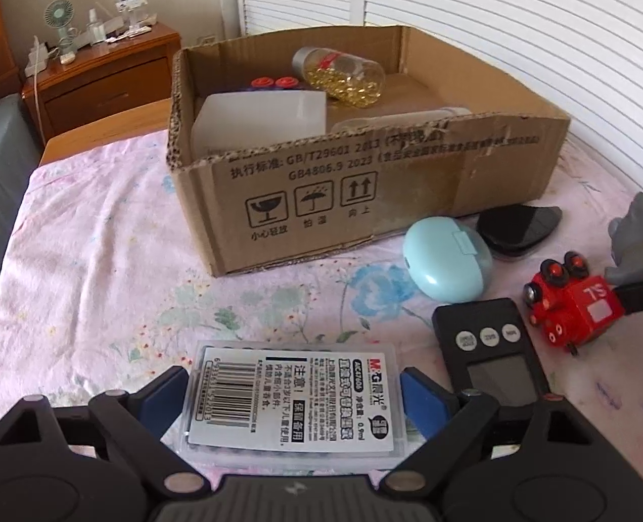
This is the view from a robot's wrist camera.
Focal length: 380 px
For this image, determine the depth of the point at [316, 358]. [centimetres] The point at [316, 358] is at a depth of 14.3 cm.
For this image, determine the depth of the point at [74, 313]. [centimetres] The point at [74, 313] is at a depth of 18.8 cm.
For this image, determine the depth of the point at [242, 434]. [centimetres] The point at [242, 434] is at a depth of 12.0 cm.
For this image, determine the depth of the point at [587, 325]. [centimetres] The point at [587, 325] is at a depth of 15.7 cm.
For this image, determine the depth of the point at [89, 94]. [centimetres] The point at [89, 94] is at a depth of 81.5 cm.
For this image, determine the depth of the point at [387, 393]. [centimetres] The point at [387, 393] is at a depth of 13.4 cm.
